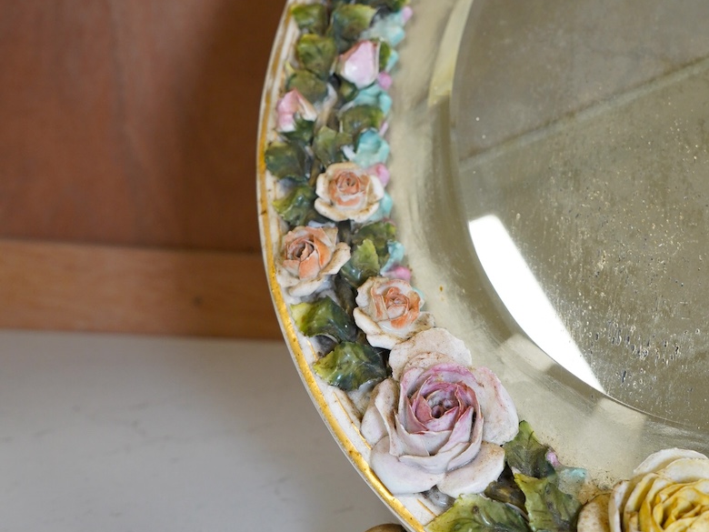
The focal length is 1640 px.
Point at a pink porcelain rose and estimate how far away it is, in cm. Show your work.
Pixel: (439, 426)
Opposite edges: (369, 454), (512, 402)
Apparent span = √((512 - 369)² + (454 - 402)²) = 152 px
True span ≈ 4.1 cm
Distance = focal length · true span / apparent span = 1640 · 4.1 / 152 = 44.2 cm
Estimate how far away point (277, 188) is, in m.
0.509
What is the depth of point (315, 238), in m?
0.481
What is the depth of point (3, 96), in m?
0.663
